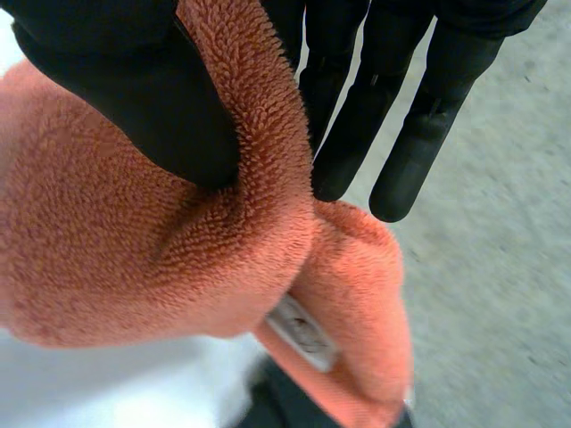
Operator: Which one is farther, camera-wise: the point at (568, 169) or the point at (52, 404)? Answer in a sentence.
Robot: For the point at (568, 169) versus the point at (52, 404), the deeper object is the point at (568, 169).
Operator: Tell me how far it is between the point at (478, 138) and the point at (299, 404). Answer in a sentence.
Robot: A string stretched from the point at (478, 138) to the point at (299, 404) would measure 515 millimetres.
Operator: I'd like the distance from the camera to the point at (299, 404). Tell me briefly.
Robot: The point at (299, 404) sits 318 millimetres from the camera.
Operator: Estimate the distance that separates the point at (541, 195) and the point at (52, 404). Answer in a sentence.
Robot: The point at (52, 404) lies at a distance from the point at (541, 195) of about 668 millimetres.
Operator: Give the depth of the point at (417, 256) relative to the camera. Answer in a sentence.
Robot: From the viewpoint of this photo, the point at (417, 256) is 662 millimetres away.
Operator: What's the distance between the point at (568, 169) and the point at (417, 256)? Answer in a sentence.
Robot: The point at (568, 169) and the point at (417, 256) are 269 millimetres apart.
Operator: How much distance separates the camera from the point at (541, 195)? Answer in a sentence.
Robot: The estimated depth of the point at (541, 195) from the camera is 556 millimetres.
